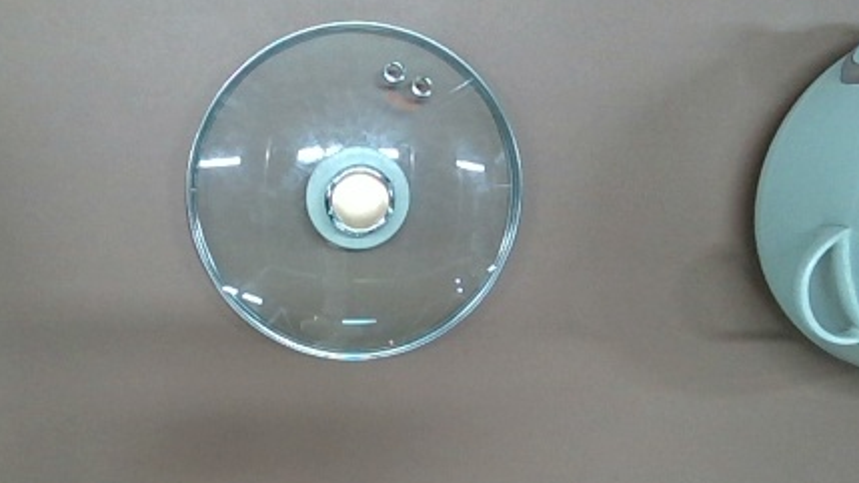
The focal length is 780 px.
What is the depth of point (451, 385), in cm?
59.0
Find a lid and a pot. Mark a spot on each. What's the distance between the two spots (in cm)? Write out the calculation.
Lid: pixel (353, 191), depth ≈ 50.7 cm
Pot: pixel (853, 237), depth ≈ 44.9 cm
Offset across the image ≈ 29.2 cm
Depth offset = 50.7 - 44.9 = 5.8 cm
Distance = √(offset across the image² + depth offset²) = √(29.2² + 5.8²) = 29.8 cm
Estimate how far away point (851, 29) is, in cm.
54.5
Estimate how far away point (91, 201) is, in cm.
55.6
